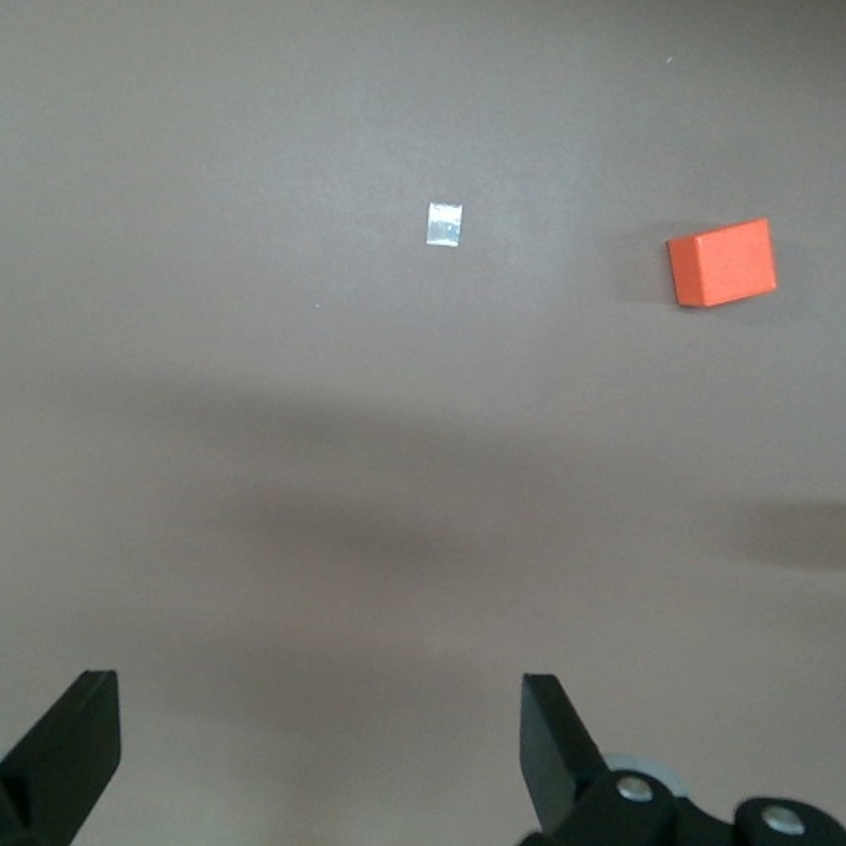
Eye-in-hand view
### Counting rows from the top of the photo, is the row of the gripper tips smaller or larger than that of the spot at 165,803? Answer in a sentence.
The row number is smaller for the gripper tips.

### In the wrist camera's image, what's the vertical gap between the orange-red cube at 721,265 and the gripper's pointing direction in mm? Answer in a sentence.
In the end effector frame, the vertical misalignment between the approach axis and the orange-red cube at 721,265 is 148 millimetres up.

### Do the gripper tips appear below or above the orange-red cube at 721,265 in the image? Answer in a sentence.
The gripper tips appear below the orange-red cube at 721,265 in the image.

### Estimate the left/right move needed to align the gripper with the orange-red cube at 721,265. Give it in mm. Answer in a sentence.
The off-center distance of the orange-red cube at 721,265 from the gripper centerline is 254 millimetres right.

